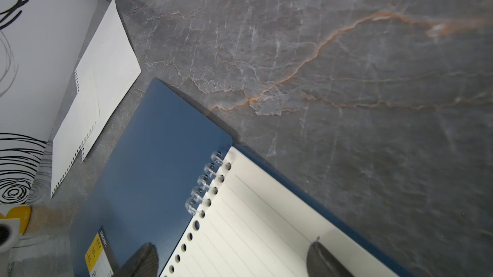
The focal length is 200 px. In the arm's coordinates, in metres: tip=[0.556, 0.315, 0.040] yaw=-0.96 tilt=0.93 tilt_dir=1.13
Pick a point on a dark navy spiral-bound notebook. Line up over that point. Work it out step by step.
Dark navy spiral-bound notebook: at (132, 212)
Going straight down, the gripper lands at: (258, 244)
Error right in the image ≈ -0.139 m
Error up in the image ≈ 0.014 m
Image right, in the arm's axes = (cos(yaw), sin(yaw)) = (cos(-0.96), sin(-0.96)) = (0.574, -0.819)
Image up, in the arm's axes = (-sin(yaw), cos(yaw)) = (0.819, 0.574)
Move = error right × image right + error up × image up = -0.139 × (0.574, -0.819) + 0.014 × (0.819, 0.574) = (-0.068, 0.122) m
Target = tip + move = (0.556, 0.315) + (-0.068, 0.122) = (0.488, 0.437) m
Distance to move = √((-0.068)² + 0.122²) = 0.140 m
Lined up before moving (within 0.02 m)? 0.140 ≥ 0.02, so no
